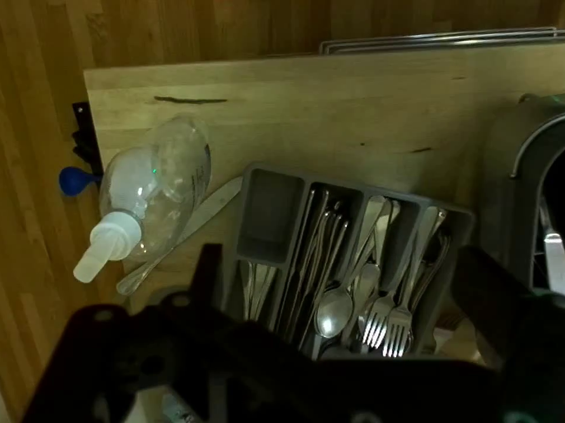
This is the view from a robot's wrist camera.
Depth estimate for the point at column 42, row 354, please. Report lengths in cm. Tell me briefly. 180.4 cm.
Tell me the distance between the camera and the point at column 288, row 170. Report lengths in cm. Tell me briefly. About 46.4 cm.
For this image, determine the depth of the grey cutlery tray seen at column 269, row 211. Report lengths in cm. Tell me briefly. Estimated at 52.4 cm.
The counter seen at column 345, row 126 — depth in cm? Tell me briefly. 48.6 cm.
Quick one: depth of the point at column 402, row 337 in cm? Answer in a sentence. It's 54.9 cm away.
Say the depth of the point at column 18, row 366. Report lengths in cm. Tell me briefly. 184.4 cm or so.
